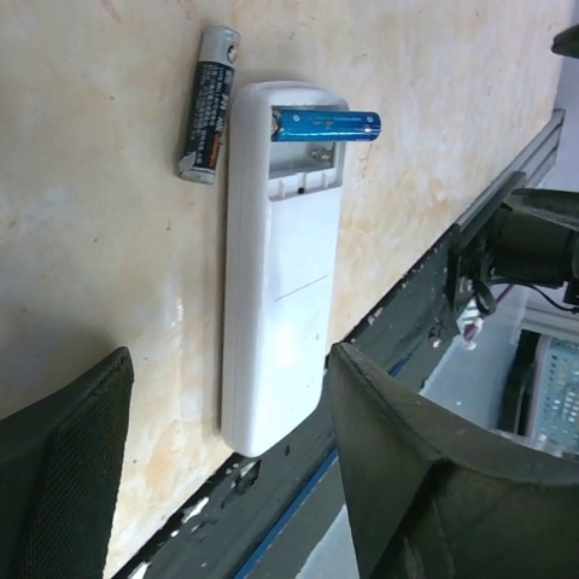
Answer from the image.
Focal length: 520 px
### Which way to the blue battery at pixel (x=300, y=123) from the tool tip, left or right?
It's right for the blue battery at pixel (x=300, y=123).

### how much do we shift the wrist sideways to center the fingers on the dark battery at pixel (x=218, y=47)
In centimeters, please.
Around 0.4 cm to the left.

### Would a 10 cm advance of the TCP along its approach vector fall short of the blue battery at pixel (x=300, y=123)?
No.

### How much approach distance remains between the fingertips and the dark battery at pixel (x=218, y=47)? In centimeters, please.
Approx. 5.9 cm.

